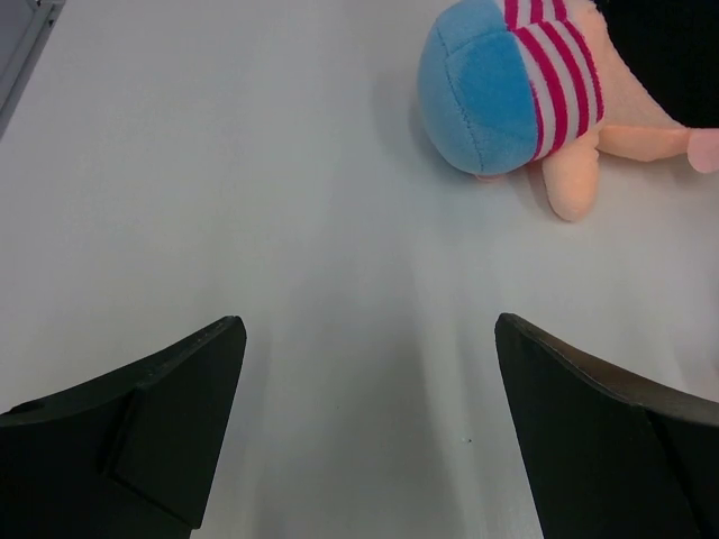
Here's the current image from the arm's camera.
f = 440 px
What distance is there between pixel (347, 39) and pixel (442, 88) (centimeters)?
13.9 cm
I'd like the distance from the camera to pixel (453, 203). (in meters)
0.238 m
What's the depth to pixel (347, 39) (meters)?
0.308 m
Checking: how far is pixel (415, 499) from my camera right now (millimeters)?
173 mm
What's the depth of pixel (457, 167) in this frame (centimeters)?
22.7 cm
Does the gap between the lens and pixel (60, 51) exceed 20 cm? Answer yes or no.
yes
